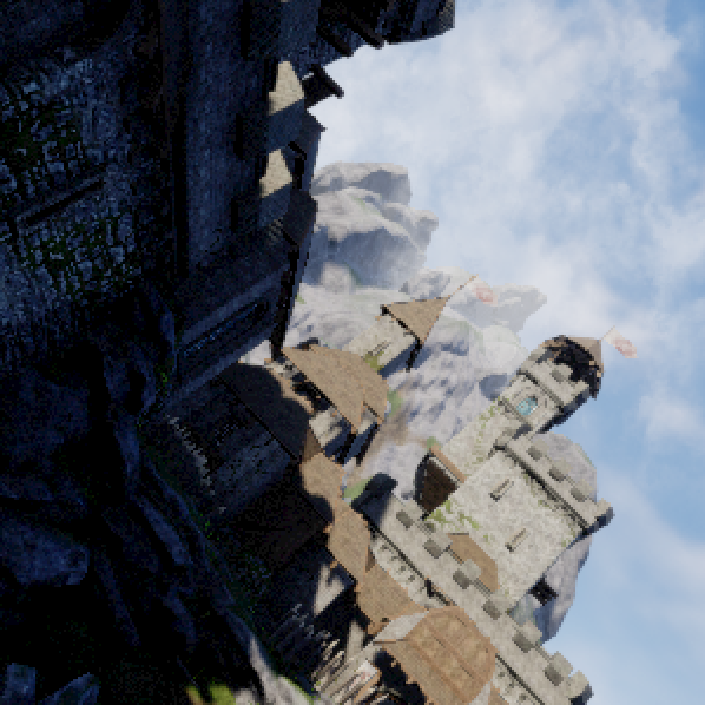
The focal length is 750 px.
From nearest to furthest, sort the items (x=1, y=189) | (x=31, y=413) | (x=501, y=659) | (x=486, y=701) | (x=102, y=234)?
1. (x=1, y=189)
2. (x=102, y=234)
3. (x=31, y=413)
4. (x=486, y=701)
5. (x=501, y=659)

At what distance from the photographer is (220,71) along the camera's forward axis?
16.8 m

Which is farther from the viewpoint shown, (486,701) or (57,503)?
(486,701)

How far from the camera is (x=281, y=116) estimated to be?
1875 cm

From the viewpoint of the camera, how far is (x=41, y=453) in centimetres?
2101

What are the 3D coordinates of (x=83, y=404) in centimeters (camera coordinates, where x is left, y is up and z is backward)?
(768, -152, -2146)

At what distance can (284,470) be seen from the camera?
36.8 metres

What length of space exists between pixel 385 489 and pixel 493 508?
39.8 ft

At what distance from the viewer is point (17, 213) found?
1574 cm

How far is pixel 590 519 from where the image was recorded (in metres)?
64.6

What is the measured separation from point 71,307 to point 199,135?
5682 millimetres

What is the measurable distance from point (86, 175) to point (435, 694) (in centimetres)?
3012

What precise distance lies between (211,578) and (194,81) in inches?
728

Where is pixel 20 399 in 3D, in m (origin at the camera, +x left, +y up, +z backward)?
(8.83, -1.29, -19.95)

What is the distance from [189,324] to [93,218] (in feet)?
24.2

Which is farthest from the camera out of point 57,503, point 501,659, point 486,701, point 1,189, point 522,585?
point 522,585

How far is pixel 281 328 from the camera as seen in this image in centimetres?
3026

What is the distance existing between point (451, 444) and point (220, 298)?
155 feet

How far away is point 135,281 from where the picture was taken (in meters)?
21.0

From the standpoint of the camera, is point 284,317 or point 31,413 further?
point 284,317

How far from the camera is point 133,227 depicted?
1918cm

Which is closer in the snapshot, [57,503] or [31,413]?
[31,413]

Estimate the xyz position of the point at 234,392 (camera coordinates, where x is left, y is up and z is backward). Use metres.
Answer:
(5.62, -1.98, -35.83)
